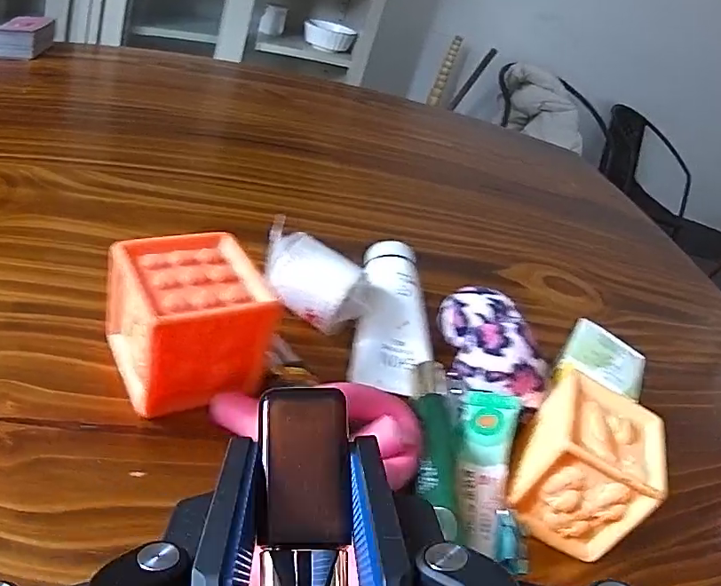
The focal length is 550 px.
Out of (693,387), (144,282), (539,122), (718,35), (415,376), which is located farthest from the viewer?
(718,35)

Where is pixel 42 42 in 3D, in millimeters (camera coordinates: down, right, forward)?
(-307, -371, 525)

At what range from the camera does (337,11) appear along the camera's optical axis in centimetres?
173.9

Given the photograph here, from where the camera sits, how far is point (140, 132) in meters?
0.408

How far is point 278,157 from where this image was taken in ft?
1.438

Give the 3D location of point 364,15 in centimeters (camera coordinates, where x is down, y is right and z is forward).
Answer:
(-86.8, 2.9, 156.3)

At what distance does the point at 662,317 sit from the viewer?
0.440m

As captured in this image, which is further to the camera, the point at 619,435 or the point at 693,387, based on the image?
the point at 693,387

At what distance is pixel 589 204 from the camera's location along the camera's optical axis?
2.055 feet

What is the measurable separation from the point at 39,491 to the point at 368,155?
0.417 meters

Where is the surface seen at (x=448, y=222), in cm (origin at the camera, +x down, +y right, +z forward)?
(-5.7, 7.1, 43.6)

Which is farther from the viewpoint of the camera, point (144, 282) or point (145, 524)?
point (144, 282)

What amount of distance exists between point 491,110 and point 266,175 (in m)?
1.934

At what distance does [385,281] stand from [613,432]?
14.2 centimetres

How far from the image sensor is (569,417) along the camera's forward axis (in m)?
0.200

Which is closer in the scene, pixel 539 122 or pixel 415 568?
pixel 415 568

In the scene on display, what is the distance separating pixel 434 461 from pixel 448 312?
0.326 feet

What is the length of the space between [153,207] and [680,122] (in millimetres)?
3031

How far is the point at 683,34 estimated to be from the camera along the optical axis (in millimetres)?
2184

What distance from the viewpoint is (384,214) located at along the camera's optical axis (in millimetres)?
409

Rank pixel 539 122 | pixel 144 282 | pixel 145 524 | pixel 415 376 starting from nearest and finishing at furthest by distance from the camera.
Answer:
pixel 145 524
pixel 144 282
pixel 415 376
pixel 539 122

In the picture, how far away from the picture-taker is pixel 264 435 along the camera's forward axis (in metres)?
0.108

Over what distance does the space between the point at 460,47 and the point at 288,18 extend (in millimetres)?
657
